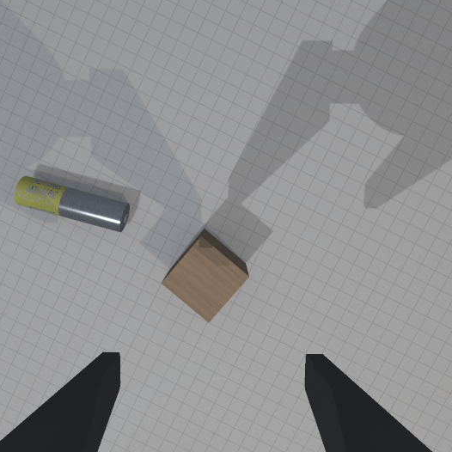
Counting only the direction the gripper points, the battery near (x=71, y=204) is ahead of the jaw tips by 85 millimetres.
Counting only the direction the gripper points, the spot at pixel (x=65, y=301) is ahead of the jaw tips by 103 millimetres.
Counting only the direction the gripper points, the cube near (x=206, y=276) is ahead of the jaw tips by 67 millimetres.
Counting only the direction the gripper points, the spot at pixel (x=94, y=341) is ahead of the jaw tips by 102 millimetres.
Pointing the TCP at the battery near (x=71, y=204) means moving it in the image up.
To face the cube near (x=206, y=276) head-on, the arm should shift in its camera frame up.
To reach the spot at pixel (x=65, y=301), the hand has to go left.
